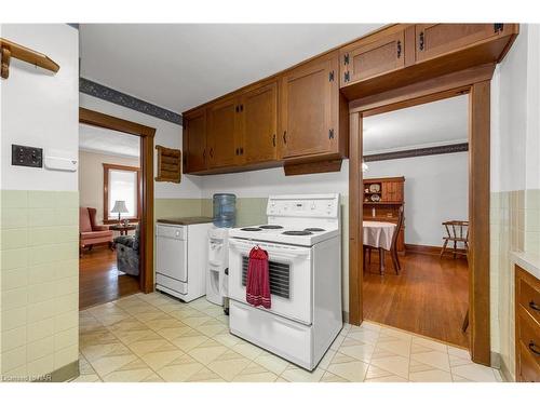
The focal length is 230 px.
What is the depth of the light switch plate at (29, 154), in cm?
131.0
